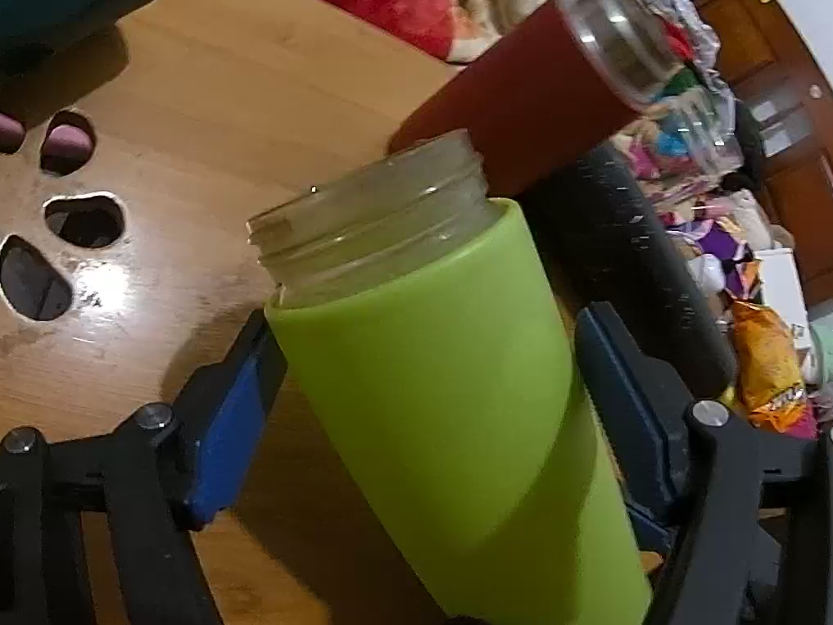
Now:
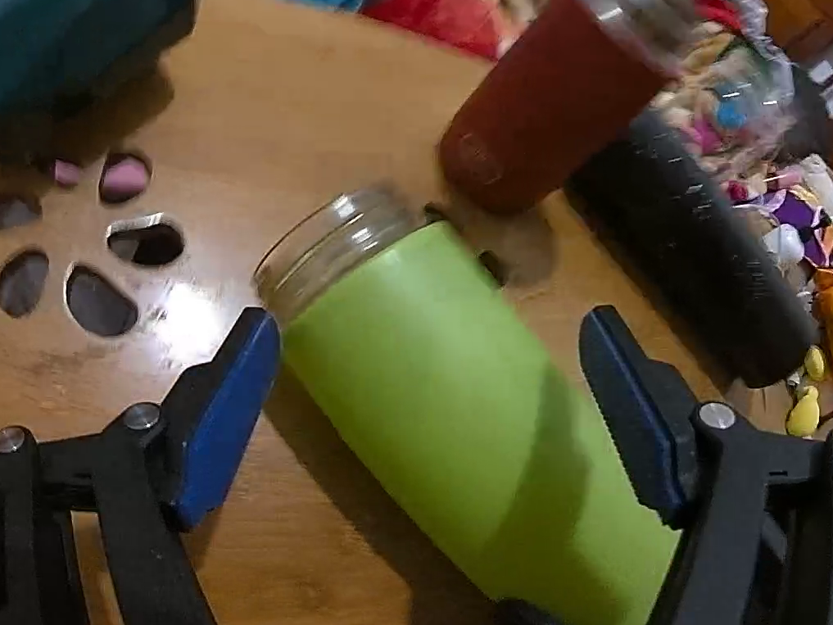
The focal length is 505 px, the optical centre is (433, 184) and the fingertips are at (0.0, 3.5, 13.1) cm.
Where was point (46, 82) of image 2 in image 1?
[1, 30]
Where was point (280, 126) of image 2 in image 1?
[234, 107]
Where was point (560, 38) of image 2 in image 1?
[535, 57]
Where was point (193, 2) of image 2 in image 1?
out of view
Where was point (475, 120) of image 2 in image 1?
[433, 126]
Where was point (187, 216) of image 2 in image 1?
[130, 195]
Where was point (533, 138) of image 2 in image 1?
[492, 153]
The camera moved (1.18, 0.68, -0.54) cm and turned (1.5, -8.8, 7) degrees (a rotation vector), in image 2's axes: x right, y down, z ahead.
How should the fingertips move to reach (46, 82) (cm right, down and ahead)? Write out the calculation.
Same point in image 1: (1, 30)
Lens distortion: too large to triangulate
Depth ≈ 11.7 cm
Right of the camera ≈ -11.7 cm
Down from the camera ≈ -3.1 cm
From the fingertips = (right, down, depth) − fingertips = (-11.7, -3.1, 11.7) − (0.0, 3.5, 13.1) = (-11.7, -6.6, -1.4) cm
Between the fingers? no
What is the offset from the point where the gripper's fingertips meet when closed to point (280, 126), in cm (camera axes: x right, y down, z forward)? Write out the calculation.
Same point in image 1: (234, 107)
Lens distortion: too large to triangulate
Depth ≈ 20.7 cm
Right of the camera ≈ -6.5 cm
Down from the camera ≈ -2.5 cm
From the fingertips = (right, down, depth) − fingertips = (-6.5, -2.5, 20.7) − (0.0, 3.5, 13.1) = (-6.5, -6.0, 7.6) cm
Between the fingers? no
